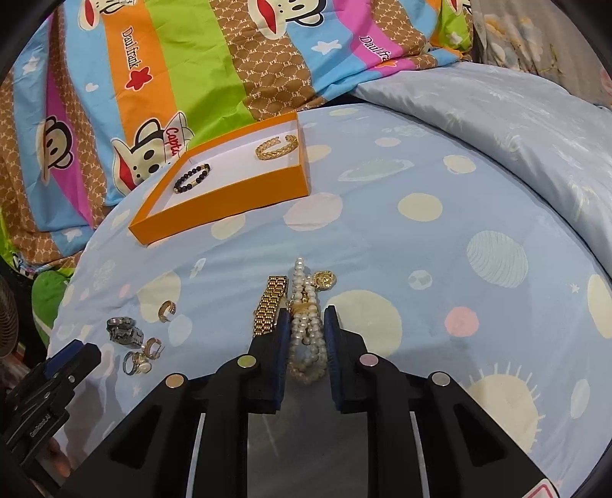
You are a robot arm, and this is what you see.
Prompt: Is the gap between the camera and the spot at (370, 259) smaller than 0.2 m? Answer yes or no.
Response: Yes.

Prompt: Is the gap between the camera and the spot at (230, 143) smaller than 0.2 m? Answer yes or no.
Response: No.

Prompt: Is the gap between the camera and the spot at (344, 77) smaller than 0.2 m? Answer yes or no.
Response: No.

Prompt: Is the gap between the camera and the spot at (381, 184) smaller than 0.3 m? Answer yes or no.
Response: Yes.

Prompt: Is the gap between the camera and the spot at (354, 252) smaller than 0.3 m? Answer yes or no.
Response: Yes.

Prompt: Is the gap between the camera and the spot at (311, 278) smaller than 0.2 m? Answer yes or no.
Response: Yes.

